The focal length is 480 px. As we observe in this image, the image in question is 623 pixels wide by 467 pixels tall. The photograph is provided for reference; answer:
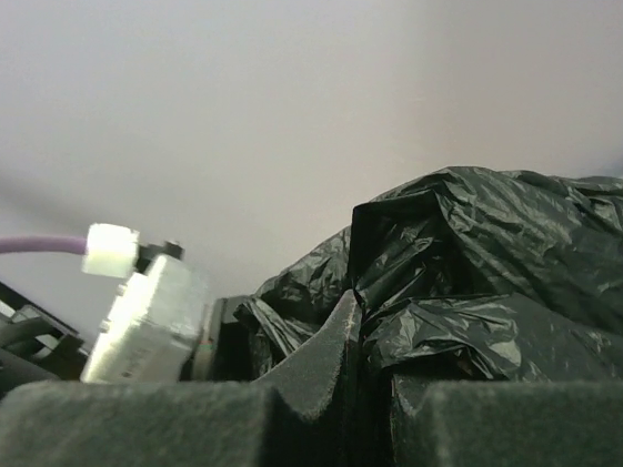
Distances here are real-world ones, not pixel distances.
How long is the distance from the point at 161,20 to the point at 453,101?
1.214ft

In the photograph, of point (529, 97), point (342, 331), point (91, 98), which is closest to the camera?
point (342, 331)

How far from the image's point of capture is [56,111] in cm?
60.3

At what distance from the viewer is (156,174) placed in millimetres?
667

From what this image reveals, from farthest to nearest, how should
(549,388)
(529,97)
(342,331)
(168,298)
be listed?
(529,97) > (168,298) > (342,331) > (549,388)

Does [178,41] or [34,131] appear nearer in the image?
[178,41]

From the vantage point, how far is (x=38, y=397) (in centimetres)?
3.6

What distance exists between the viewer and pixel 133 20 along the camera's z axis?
0.548 meters

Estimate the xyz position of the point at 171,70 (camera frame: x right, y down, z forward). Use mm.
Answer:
(-159, -188, 585)

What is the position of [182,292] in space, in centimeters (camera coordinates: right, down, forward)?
(-5.1, 2.4, 20.1)

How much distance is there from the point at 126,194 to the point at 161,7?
0.827 feet

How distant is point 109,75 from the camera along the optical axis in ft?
1.910

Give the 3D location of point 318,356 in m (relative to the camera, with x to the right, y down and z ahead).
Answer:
(0.001, 0.023, 0.091)

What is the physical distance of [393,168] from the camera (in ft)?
2.303

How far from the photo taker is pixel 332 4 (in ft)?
1.814

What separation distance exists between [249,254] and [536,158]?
0.475 metres

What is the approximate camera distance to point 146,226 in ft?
2.364

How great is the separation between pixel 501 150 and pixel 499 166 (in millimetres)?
30

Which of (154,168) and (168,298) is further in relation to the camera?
(154,168)

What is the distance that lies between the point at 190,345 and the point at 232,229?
547 millimetres

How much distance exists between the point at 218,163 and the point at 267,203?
0.092 metres

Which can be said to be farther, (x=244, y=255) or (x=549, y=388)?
(x=244, y=255)

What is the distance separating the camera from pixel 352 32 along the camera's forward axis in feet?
1.883
